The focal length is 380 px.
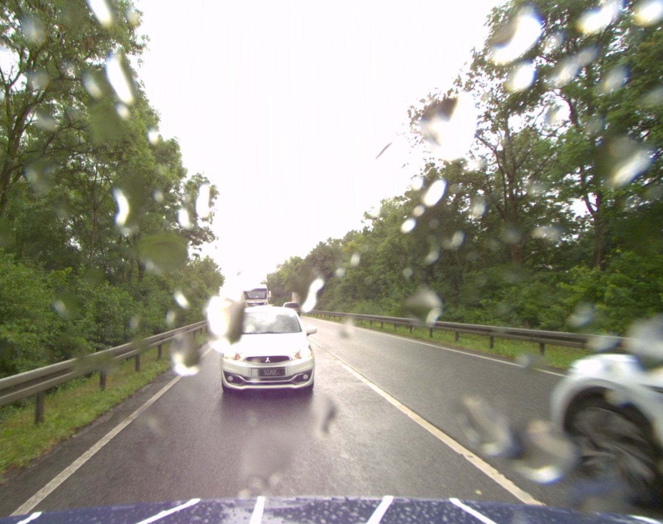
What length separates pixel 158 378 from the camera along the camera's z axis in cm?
750

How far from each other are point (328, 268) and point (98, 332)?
155ft

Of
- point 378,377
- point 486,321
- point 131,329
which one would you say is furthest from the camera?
point 486,321

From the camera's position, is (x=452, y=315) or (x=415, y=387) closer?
(x=415, y=387)

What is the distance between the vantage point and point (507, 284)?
17716 mm

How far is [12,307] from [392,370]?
839 centimetres

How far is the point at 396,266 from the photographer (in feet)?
101

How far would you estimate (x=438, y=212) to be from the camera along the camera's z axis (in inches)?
915

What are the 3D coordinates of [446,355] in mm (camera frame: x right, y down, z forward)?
(3372, 2893, 12023)

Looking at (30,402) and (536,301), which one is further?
(536,301)

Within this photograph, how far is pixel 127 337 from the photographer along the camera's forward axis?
11341mm

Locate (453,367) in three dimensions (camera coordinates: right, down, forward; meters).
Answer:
(2.91, 2.64, 9.74)

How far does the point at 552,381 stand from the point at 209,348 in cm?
1056

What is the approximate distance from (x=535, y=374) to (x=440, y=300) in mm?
13741

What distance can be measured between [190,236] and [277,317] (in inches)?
635

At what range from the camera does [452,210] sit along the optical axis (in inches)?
939

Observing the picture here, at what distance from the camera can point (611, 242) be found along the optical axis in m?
14.2

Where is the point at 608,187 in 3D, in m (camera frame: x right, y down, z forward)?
(6.73, -1.75, 11.20)

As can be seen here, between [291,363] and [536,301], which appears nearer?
[291,363]

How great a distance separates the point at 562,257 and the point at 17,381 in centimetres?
2588

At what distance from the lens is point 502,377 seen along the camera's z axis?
860cm

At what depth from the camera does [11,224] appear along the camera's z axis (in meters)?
13.7

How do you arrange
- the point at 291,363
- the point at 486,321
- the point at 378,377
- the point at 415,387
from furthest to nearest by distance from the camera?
1. the point at 486,321
2. the point at 378,377
3. the point at 415,387
4. the point at 291,363
